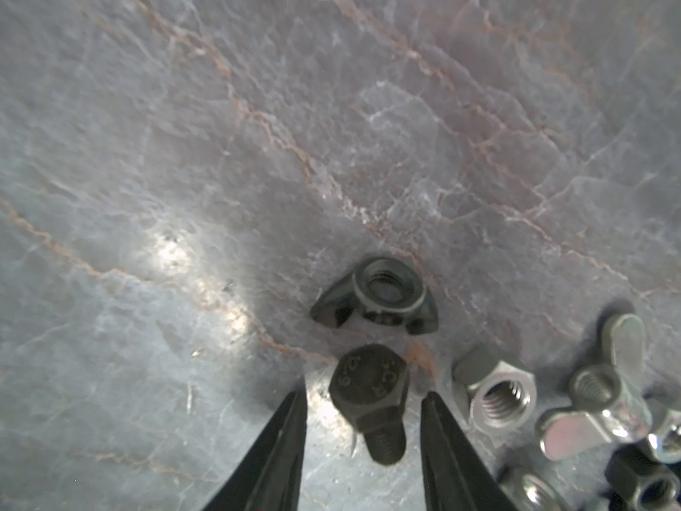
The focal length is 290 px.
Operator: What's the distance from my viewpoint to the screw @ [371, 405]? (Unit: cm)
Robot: Roughly 7.9 centimetres from the viewpoint.
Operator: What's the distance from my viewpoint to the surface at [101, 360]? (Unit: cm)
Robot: Roughly 9.0 centimetres from the viewpoint.
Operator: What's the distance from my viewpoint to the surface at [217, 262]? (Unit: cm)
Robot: Roughly 8.5 centimetres from the viewpoint.
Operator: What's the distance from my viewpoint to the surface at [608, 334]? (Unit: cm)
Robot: Roughly 9.5 centimetres from the viewpoint.
